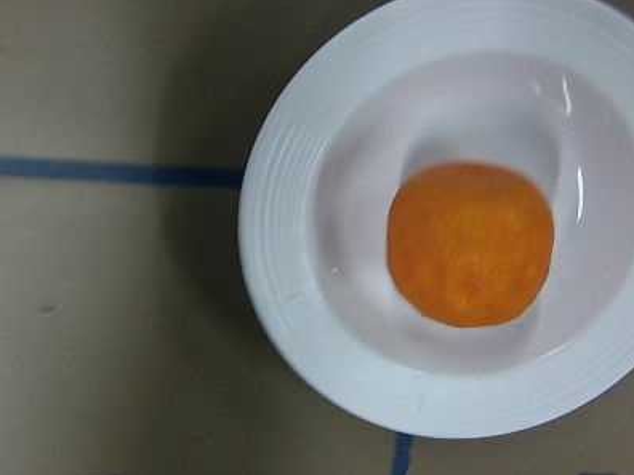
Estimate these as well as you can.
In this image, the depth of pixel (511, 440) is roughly 16.6 inches.
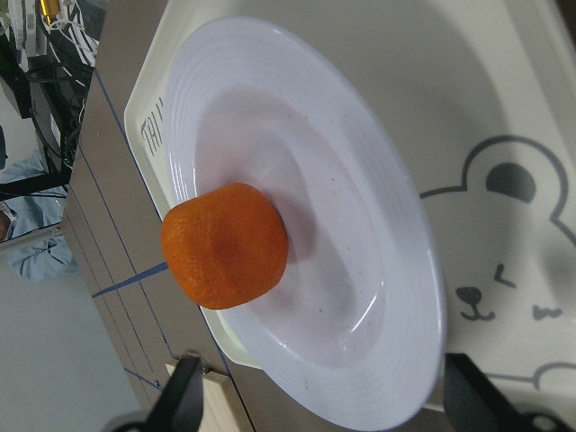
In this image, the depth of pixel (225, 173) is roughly 10.6 inches.
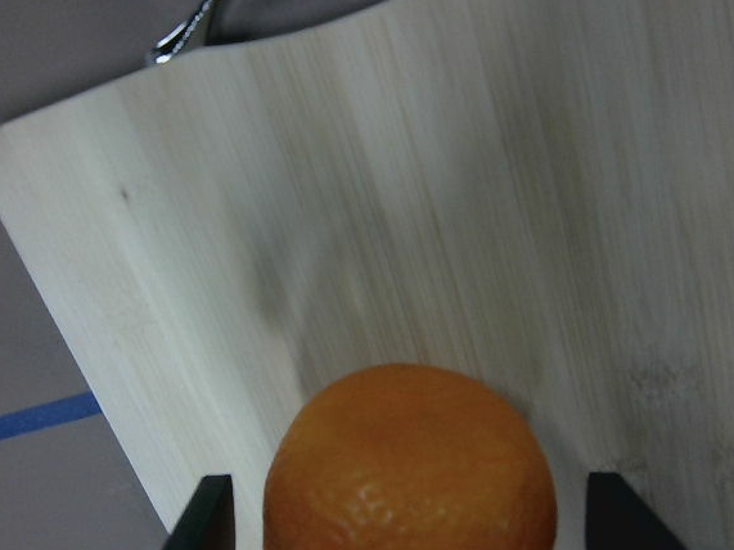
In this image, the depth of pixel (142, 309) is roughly 7.0 inches.
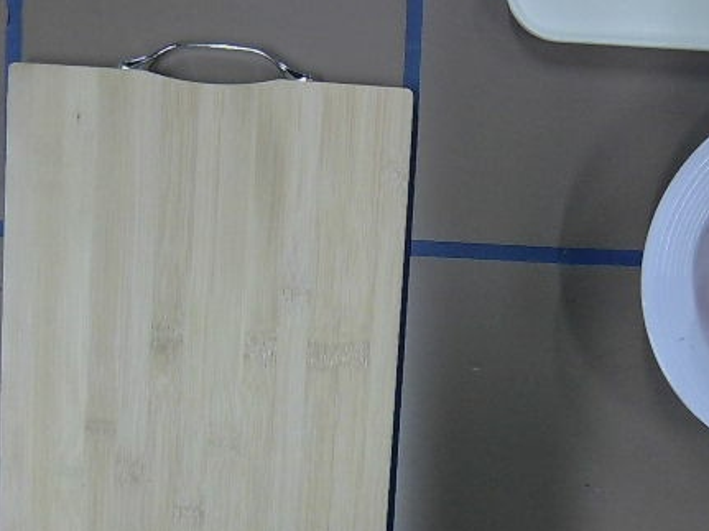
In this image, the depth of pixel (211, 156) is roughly 18.1 inches.
